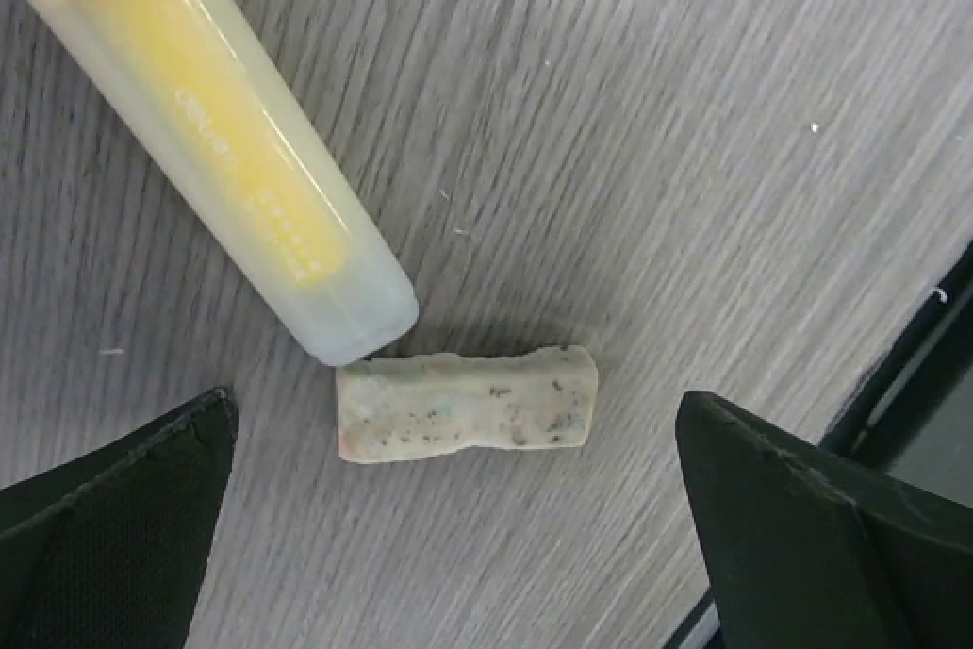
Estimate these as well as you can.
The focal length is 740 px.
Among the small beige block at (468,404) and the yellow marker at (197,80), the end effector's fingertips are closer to the small beige block.
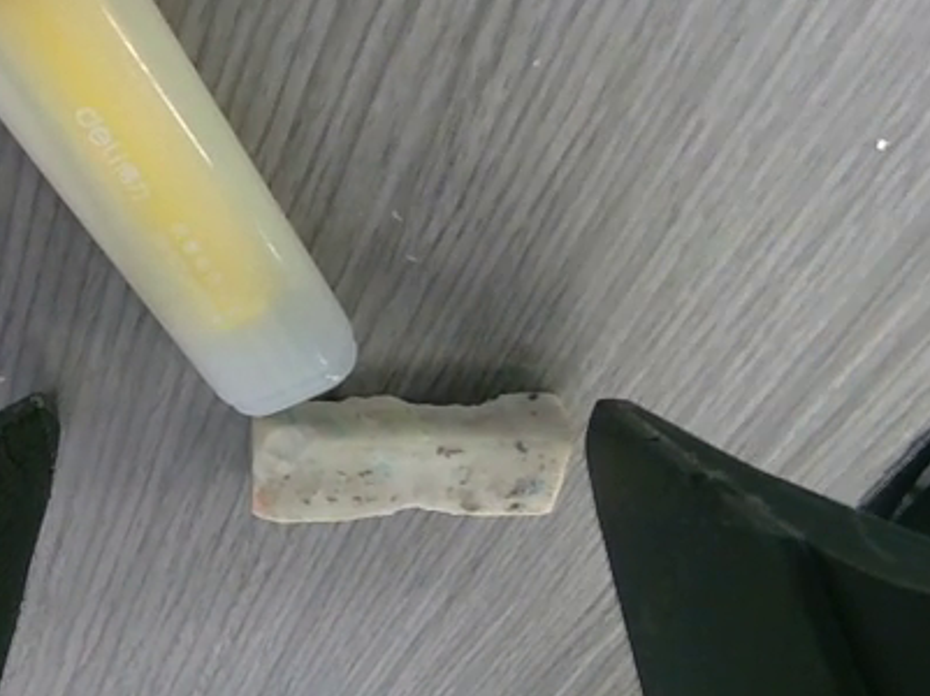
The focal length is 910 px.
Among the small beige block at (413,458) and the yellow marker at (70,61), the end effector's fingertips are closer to the small beige block.
